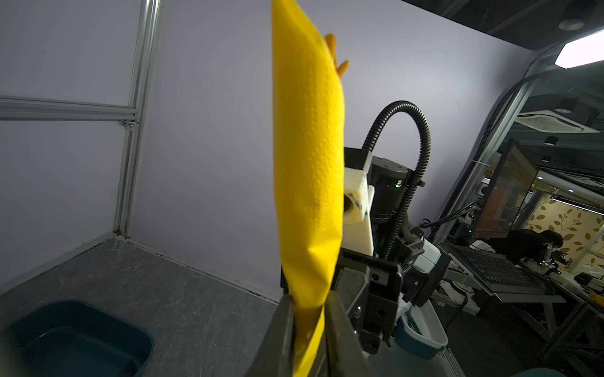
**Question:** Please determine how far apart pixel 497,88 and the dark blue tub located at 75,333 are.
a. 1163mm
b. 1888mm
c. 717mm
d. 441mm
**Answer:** a

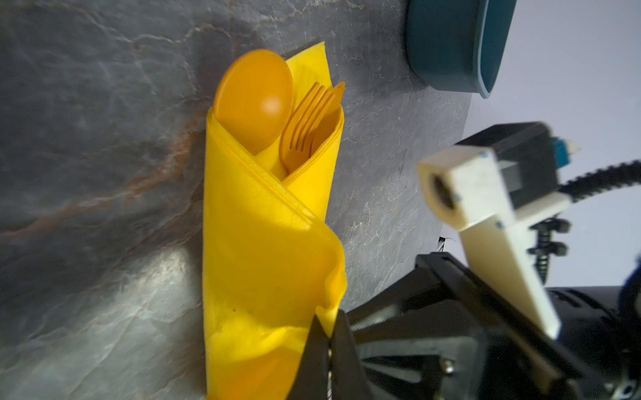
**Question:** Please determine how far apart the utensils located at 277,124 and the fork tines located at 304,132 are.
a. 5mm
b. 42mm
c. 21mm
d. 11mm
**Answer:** c

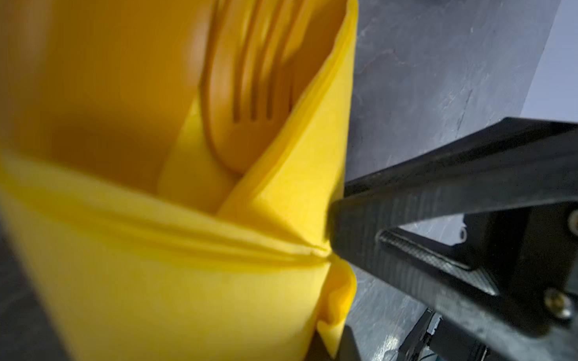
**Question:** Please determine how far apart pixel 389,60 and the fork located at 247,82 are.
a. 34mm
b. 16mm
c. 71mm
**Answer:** c

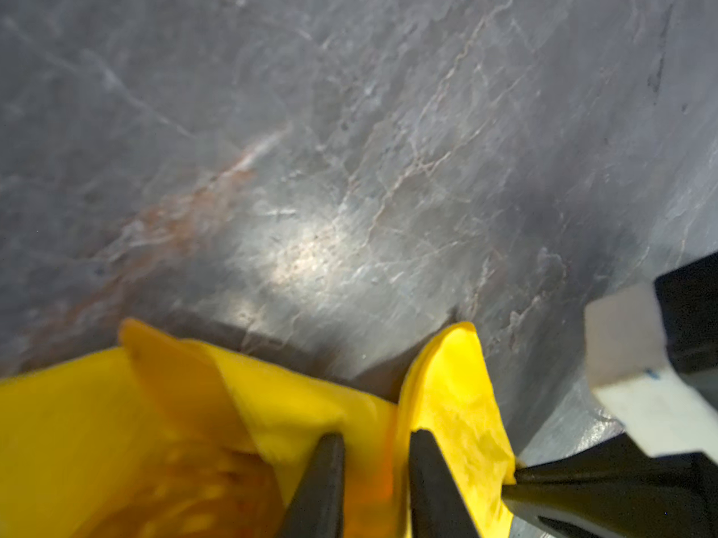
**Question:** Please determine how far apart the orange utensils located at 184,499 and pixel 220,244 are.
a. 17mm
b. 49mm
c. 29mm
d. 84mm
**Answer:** b

